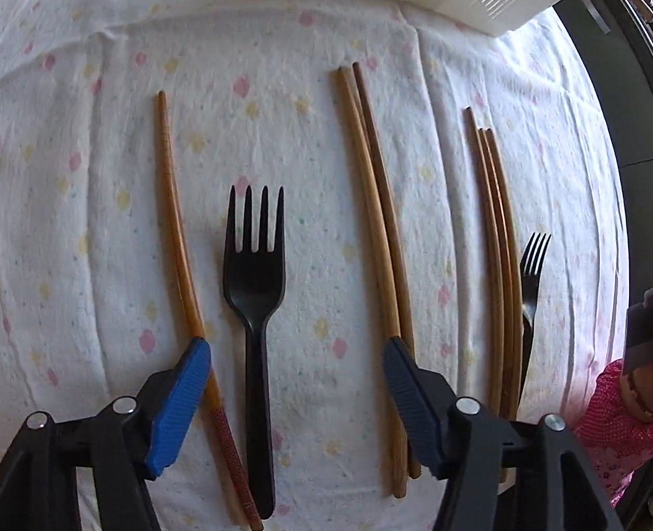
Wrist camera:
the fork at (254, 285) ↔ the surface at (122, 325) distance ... 6.2 cm
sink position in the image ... not in the image
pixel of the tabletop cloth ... (55, 192)
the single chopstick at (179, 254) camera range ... 12.3 cm
